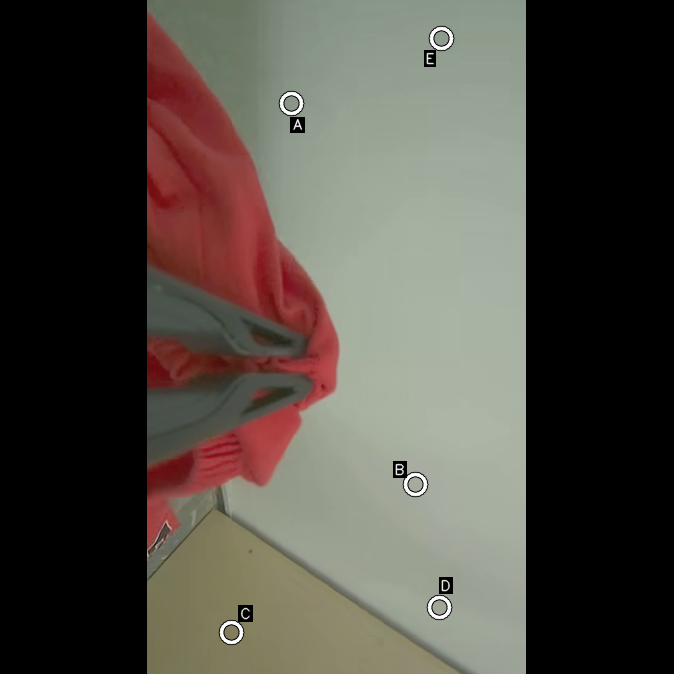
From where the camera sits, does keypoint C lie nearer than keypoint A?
No
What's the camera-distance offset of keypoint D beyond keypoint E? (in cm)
48.1 centimetres
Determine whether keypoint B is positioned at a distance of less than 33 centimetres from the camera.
No
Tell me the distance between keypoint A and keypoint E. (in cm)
20.4 centimetres
